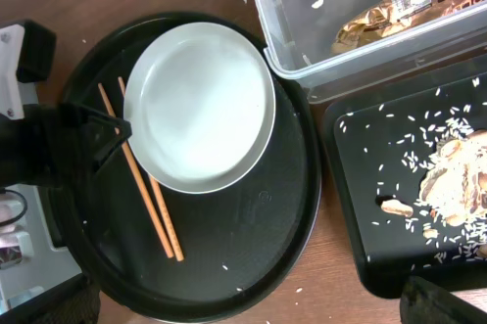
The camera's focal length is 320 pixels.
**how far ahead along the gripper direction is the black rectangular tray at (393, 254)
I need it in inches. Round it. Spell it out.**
seven inches

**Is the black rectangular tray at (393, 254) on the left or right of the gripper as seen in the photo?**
right

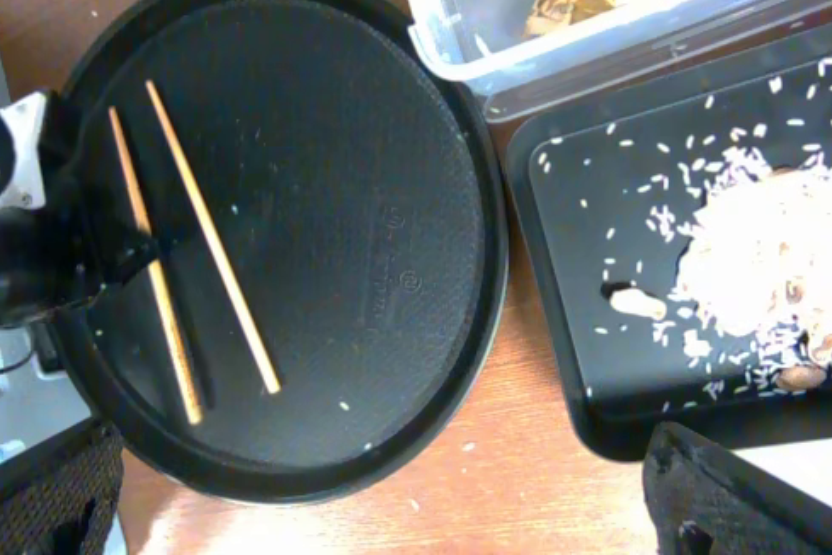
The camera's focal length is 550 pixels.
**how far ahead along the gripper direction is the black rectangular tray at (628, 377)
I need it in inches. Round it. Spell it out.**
seven inches

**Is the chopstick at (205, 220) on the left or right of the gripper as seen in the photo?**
left

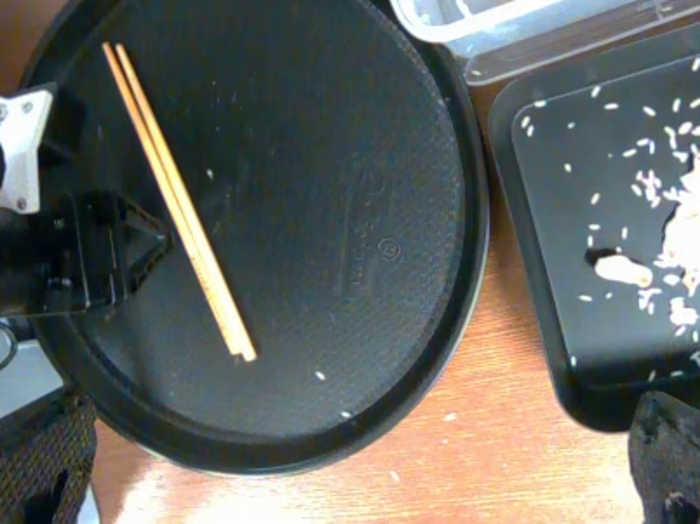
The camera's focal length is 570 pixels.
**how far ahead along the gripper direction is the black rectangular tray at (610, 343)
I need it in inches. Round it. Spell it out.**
seven inches

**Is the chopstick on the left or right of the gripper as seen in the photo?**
left

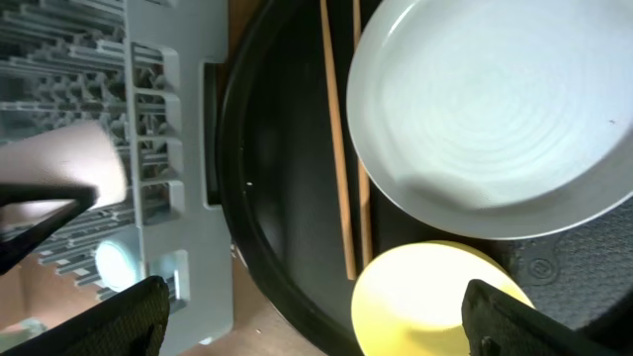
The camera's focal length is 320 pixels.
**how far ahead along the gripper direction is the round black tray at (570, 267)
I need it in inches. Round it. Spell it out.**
four inches

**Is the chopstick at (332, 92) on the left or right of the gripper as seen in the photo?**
right

